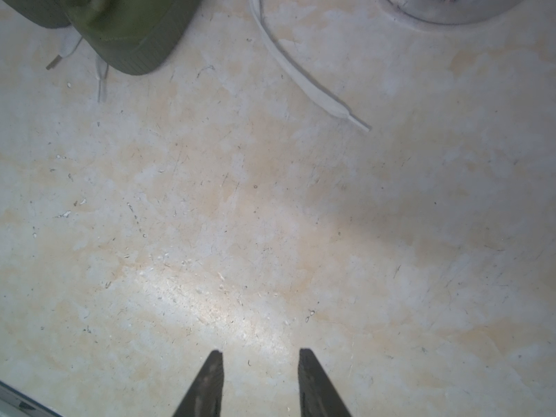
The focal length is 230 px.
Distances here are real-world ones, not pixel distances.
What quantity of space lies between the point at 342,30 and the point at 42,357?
409 mm

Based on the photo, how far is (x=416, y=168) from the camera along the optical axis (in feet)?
0.64

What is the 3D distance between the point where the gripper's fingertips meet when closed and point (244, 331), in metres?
0.13

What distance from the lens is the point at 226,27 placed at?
20.3 cm

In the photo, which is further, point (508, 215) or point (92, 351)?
point (92, 351)

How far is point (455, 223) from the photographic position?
19.4 centimetres

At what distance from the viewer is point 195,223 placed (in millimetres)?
208

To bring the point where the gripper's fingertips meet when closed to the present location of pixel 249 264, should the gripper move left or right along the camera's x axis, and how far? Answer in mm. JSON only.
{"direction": "left", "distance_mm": 20}

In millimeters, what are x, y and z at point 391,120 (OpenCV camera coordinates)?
(89, -65, 196)

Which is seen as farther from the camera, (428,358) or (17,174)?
(17,174)

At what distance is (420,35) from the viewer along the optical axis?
0.19 metres

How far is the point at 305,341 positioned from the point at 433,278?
4.55 inches

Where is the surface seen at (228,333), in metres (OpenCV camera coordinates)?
(-0.047, 0.108, 0.208)

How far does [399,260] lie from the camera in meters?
0.20

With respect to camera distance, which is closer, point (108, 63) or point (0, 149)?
point (108, 63)

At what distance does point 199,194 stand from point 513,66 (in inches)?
10.20

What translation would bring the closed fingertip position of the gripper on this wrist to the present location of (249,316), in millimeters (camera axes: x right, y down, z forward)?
(-20, 36, 114)

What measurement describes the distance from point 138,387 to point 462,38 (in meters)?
0.40

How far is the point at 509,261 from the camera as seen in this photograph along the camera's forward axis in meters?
0.19

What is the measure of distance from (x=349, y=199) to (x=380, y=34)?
12.3 cm

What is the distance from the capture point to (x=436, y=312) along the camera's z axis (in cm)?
19.7

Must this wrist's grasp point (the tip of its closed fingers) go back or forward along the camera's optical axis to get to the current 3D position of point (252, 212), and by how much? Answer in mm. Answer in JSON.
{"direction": "forward", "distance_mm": 112}

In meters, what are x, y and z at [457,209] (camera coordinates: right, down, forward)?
(0.140, 0.001, 0.194)

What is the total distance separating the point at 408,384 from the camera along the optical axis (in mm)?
200

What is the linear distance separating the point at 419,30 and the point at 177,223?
0.25 metres
